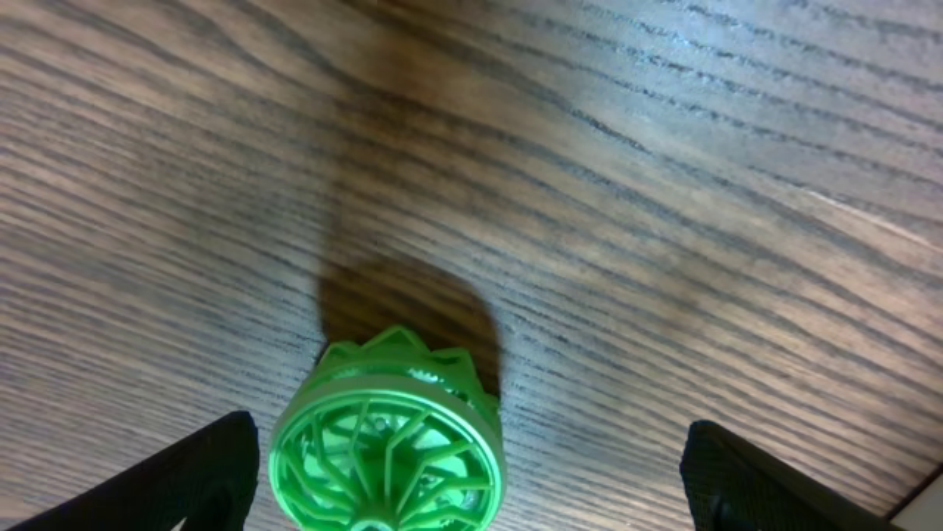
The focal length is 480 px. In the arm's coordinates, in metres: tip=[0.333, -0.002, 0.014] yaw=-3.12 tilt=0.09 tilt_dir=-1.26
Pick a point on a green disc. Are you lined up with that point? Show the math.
Green disc: at (388, 455)
Going straight down, the gripper lands at: (469, 430)
Error right in the picture ~ -0.016 m
Error up in the picture ~ -0.004 m
Picture right, in the arm's axes = (cos(yaw), sin(yaw)) = (cos(-3.12), sin(-3.12)) = (-1.000, -0.022)
Picture up, in the arm's axes = (-sin(yaw), cos(yaw)) = (0.022, -1.000)
Move = error right * picture right + error up * picture up = -0.016 * (-1.000, -0.022) + (-0.004) * (0.022, -1.000) = (0.016, 0.004) m
New position = tip + move = (0.333, -0.002) + (0.016, 0.004) = (0.349, 0.002) m
Length of the move = sqrt(0.016**2 + 0.004**2) = 0.016 m
Lined up (within 0.02 m)? 0.016 < 0.02, so yes
